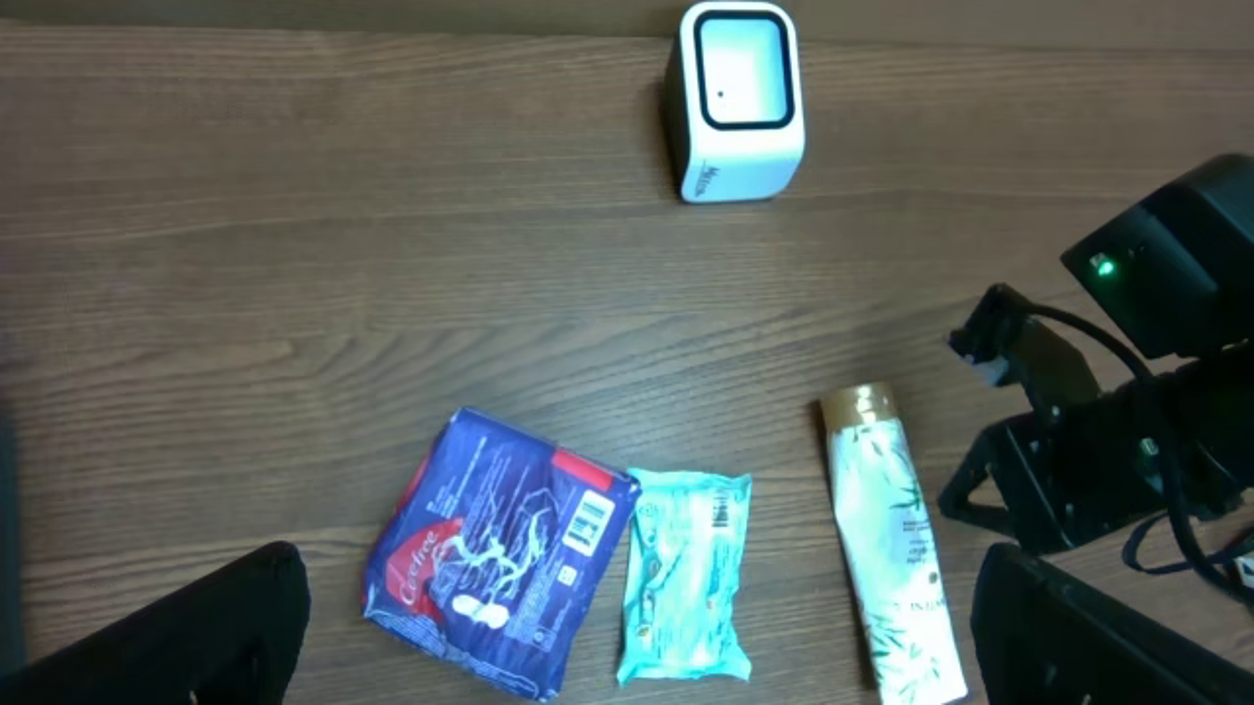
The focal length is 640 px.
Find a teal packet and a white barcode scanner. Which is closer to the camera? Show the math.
Teal packet: pixel (690, 521), depth ≈ 40.0 cm
White barcode scanner: pixel (733, 71), depth ≈ 44.9 cm
Depths: 40.0 < 44.9
Closer: teal packet
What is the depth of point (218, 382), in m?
0.400
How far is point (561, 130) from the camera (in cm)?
50.0
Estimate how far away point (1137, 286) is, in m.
0.264
